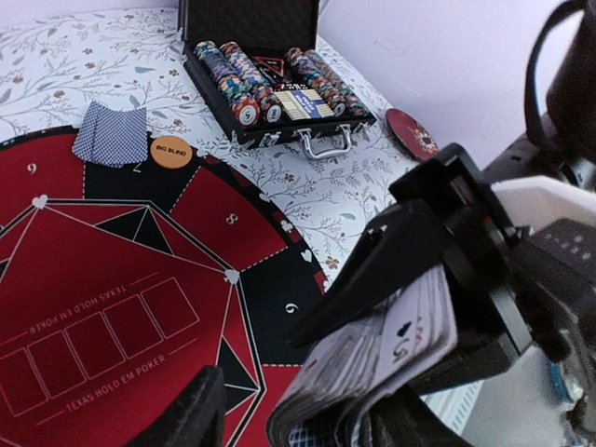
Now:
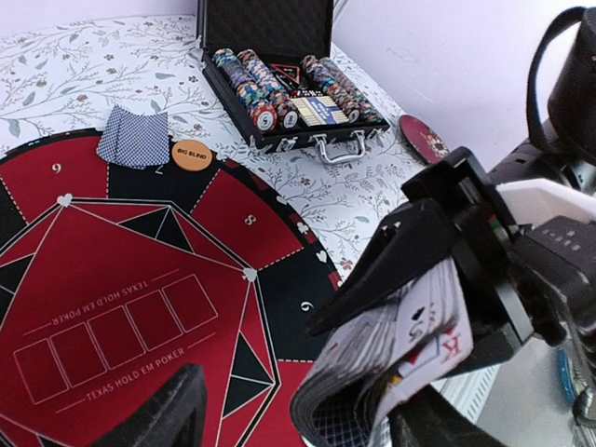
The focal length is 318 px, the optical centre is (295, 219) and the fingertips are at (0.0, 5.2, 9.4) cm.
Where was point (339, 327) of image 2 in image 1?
[321, 340]
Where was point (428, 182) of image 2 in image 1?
[417, 182]
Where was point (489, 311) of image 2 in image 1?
[484, 320]
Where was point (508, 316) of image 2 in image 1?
[505, 325]
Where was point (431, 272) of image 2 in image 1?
[420, 280]
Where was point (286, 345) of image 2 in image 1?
[271, 350]
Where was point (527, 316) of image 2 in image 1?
[525, 325]
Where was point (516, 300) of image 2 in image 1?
[513, 308]
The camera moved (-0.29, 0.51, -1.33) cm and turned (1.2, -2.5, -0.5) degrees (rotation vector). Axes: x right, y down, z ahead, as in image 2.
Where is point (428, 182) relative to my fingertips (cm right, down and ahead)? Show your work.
Same point in image 1: (417, 182)
Lens distortion: small
Corrected for the turn = (417, 182) rotated by (-1.2, 2.5, 0.5) degrees = (433, 189)
Parallax in y = 189 - 182 = 7 px, too small to triangulate
Depth ≈ 13.7 cm
Right of the camera ≈ 6.2 cm
Down from the camera ≈ -1.7 cm
From the fingertips = (right, down, depth) - fingertips = (6.2, -1.7, 13.7) - (0.0, 5.2, 9.4) = (6.2, -6.9, 4.3) cm
Between the fingers? no
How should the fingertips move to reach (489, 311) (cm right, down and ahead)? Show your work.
Same point in image 1: (484, 320)
Lens distortion: too large to triangulate
Depth ≈ 11.7 cm
Right of the camera ≈ 8.5 cm
Down from the camera ≈ 4.0 cm
From the fingertips = (right, down, depth) - fingertips = (8.5, 4.0, 11.7) - (0.0, 5.2, 9.4) = (8.5, -1.2, 2.3) cm
Between the fingers? no
